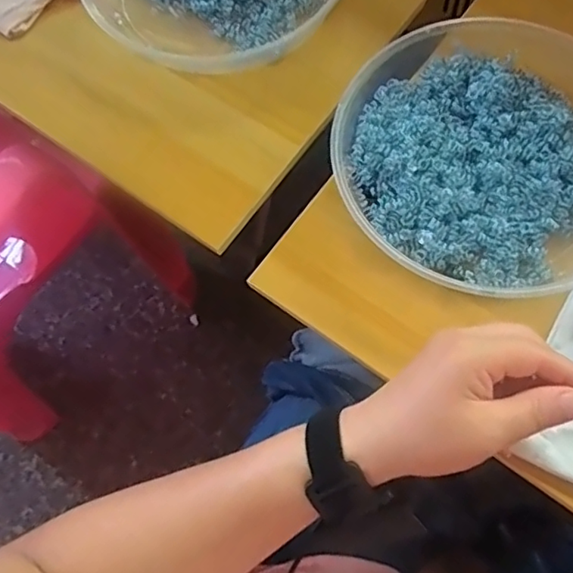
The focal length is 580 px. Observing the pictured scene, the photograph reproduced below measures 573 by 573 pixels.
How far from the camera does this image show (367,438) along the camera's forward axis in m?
0.334

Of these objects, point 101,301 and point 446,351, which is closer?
point 446,351

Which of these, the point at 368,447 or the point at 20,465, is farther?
the point at 20,465

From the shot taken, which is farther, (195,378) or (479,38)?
(195,378)

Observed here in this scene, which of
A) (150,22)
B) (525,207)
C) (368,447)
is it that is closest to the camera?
(368,447)

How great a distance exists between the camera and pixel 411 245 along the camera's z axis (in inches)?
16.07

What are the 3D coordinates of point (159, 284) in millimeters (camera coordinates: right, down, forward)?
(-208, -5, 967)

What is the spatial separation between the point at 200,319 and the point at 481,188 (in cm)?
61.9

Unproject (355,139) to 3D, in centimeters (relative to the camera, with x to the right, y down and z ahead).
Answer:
(5.3, -11.2, 43.0)

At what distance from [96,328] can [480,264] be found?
0.717 m

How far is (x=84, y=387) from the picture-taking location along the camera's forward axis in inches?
36.71

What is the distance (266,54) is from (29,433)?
0.707m

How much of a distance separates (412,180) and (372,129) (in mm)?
54

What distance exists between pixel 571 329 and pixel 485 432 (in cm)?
12.1

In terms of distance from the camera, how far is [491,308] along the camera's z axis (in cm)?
41.1

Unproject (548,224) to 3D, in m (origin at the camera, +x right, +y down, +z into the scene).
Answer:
(0.189, -0.045, 0.403)

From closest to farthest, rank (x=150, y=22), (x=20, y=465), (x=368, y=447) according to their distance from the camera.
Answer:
(x=368, y=447) → (x=150, y=22) → (x=20, y=465)

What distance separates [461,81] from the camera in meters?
0.436

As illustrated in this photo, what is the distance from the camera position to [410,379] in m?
0.345

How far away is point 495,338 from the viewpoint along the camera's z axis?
12.98 inches

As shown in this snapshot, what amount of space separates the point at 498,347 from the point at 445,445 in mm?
63

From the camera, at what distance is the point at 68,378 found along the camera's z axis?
3.070ft

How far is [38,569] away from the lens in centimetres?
34.7
